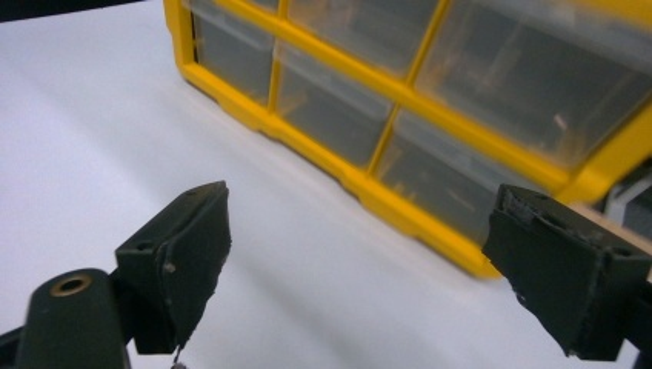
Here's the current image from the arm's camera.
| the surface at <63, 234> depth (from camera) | 24 cm |
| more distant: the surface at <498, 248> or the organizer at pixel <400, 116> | the organizer at pixel <400, 116> |
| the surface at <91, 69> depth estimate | 37 cm |
